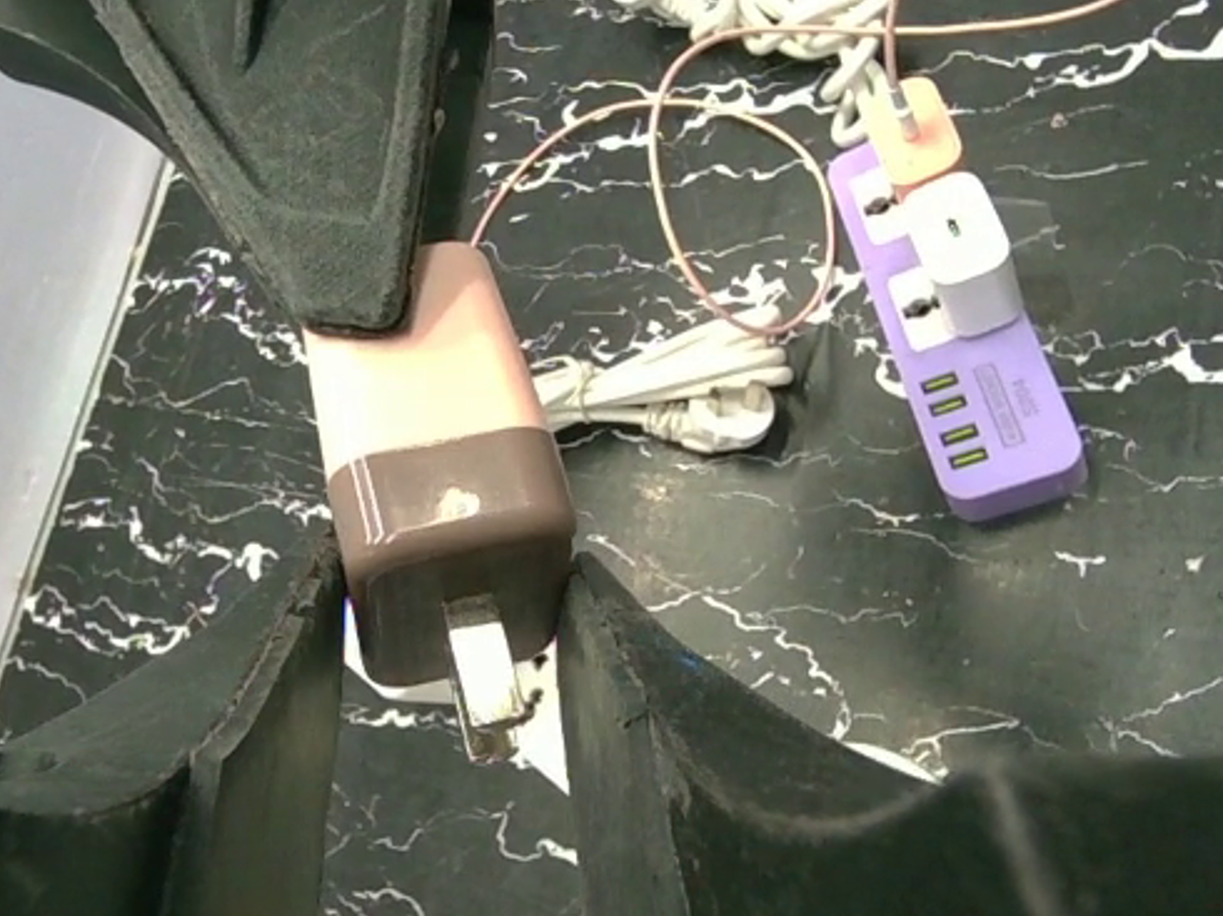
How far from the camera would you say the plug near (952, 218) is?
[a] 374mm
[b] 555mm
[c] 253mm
[a]
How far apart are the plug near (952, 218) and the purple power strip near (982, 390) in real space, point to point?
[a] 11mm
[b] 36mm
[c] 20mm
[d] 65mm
[d]
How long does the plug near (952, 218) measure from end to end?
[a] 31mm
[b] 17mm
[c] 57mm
[c]
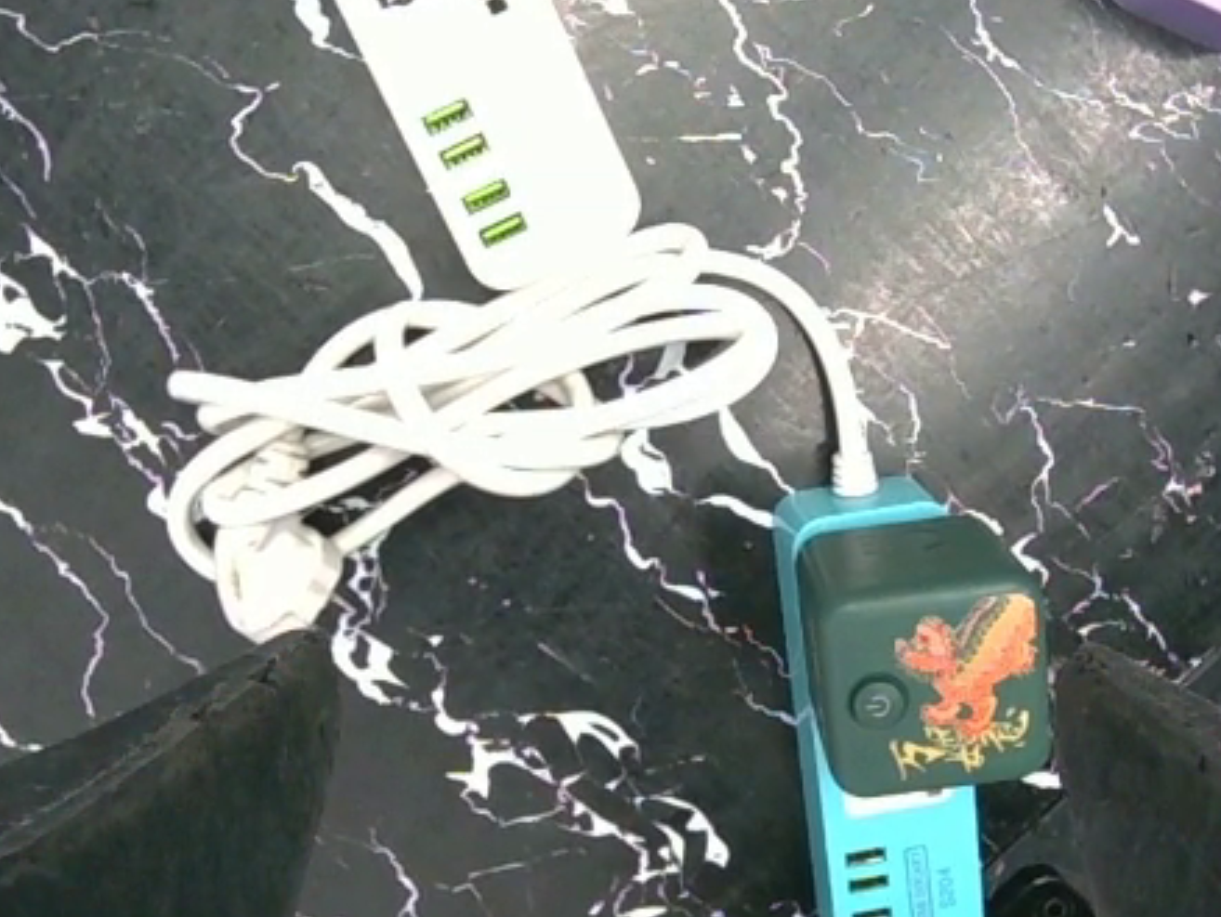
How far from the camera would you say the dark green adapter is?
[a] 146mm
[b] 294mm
[b]
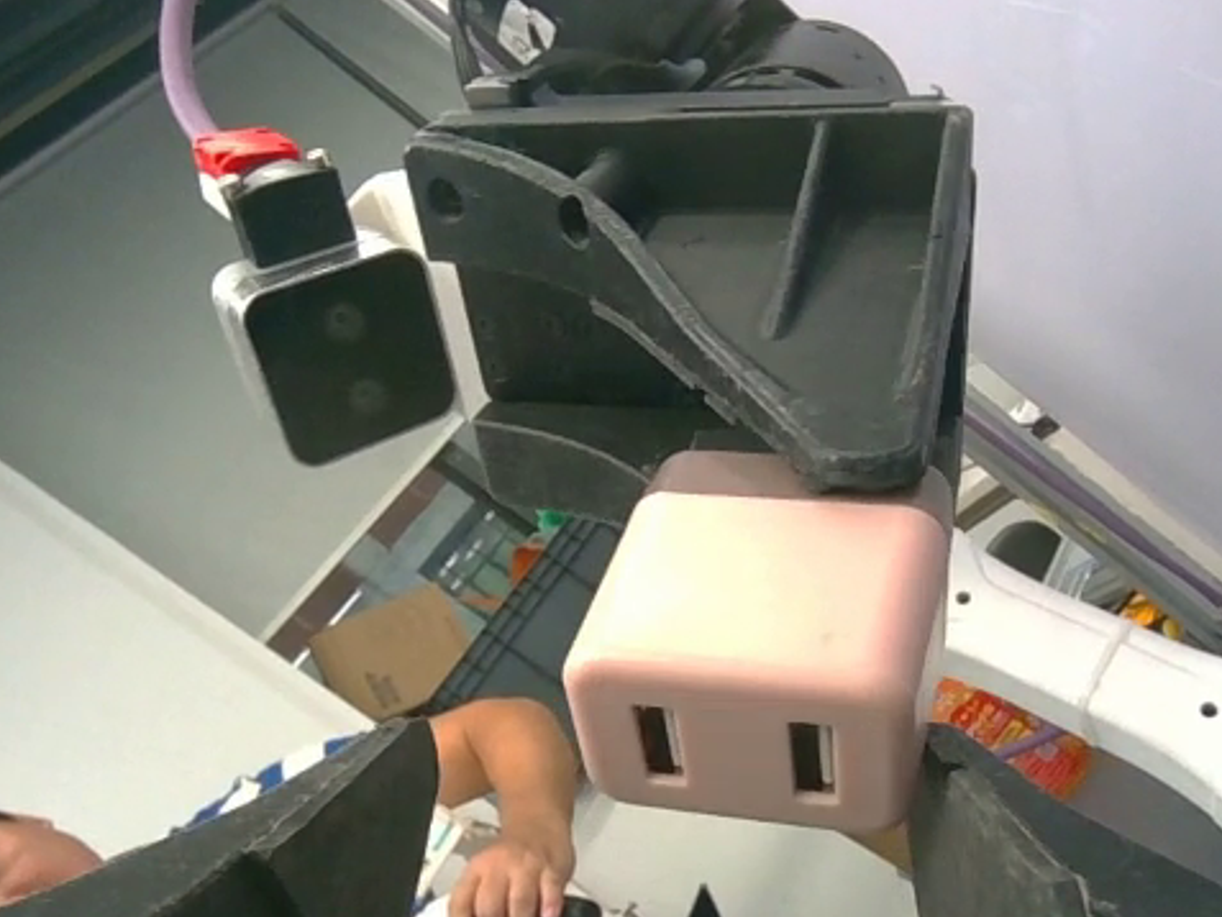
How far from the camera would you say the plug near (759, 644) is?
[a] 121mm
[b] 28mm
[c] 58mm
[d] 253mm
[a]
